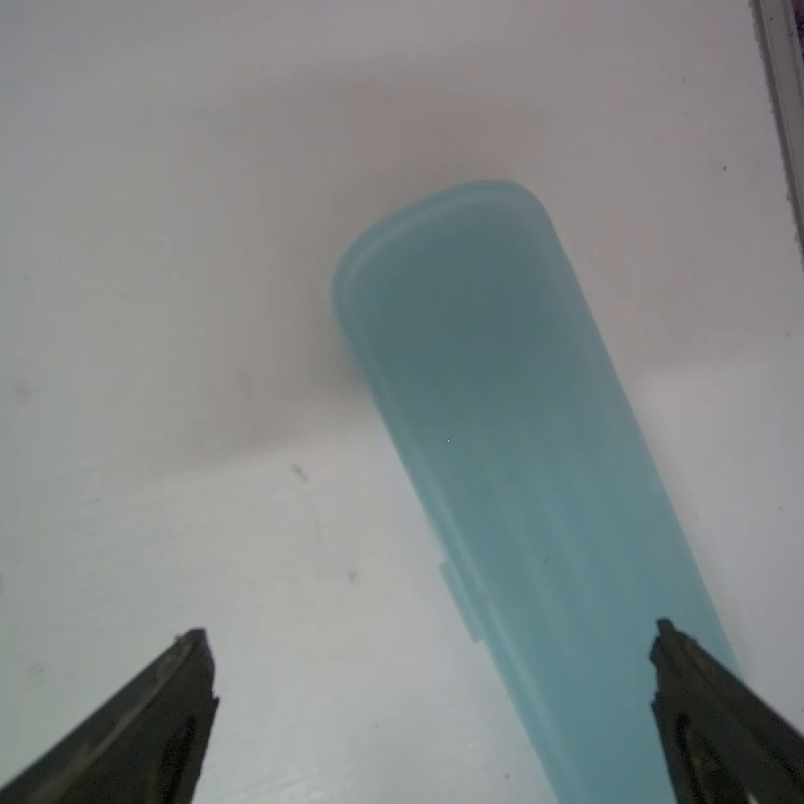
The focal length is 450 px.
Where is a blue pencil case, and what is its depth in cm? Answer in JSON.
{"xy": [510, 453], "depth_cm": 15.7}
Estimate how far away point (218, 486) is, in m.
0.143
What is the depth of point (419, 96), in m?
0.155
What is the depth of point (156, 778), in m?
0.079
